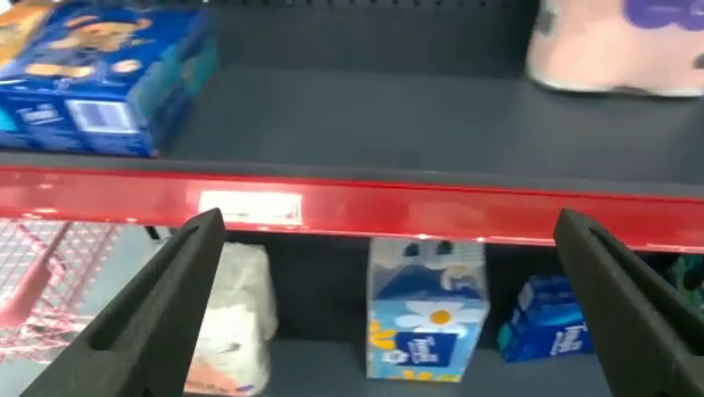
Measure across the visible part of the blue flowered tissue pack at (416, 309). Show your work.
True size ≈ 13.9 cm
Opposite edges: (369, 309), (487, 311)
Apparent size = √((487 - 369)² + (311 - 309)²) = 118 px
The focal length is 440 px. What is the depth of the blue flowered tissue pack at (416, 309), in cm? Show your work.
Depth = focal length × true size / apparent size = 440 × 13.9 / 118 = 51.8 cm
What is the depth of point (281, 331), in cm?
70.0
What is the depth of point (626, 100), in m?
0.383
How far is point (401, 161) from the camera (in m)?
0.315
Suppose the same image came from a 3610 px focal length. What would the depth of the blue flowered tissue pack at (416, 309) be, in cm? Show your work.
Depth = focal length × true size / apparent size = 3610 × 13.9 / 118 = 425.2 cm
